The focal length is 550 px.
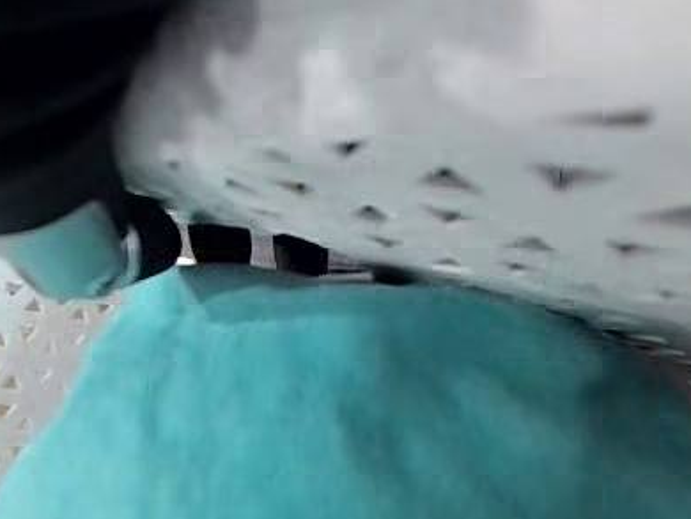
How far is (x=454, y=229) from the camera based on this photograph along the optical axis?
0.242ft

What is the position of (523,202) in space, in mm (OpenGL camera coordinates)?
(19, 6, -59)

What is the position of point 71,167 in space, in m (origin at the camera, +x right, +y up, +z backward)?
(-0.036, 0.012, -0.075)

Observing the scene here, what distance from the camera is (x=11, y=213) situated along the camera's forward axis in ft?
0.25

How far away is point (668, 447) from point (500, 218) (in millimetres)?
54

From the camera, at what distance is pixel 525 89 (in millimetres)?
43

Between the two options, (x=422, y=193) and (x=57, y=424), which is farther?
(x=57, y=424)

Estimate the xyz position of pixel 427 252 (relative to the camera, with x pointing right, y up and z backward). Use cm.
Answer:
(1.3, 0.1, -8.3)

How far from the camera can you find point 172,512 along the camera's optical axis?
8.7 cm

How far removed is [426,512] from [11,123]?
72 mm

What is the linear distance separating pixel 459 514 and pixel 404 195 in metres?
0.05

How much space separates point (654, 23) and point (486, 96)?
0.01m

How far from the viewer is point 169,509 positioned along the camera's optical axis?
0.09 meters

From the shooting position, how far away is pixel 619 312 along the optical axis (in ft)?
0.29

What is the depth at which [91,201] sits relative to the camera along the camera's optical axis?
0.08 metres

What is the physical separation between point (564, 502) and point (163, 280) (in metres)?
0.08

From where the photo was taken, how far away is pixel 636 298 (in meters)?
0.08

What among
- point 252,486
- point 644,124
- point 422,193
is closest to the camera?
point 644,124

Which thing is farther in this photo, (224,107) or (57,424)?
(57,424)

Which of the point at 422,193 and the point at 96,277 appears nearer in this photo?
the point at 422,193

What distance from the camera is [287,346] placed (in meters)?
0.10

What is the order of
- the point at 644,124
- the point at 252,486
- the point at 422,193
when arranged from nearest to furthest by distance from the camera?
1. the point at 644,124
2. the point at 422,193
3. the point at 252,486

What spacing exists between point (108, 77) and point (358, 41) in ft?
0.10
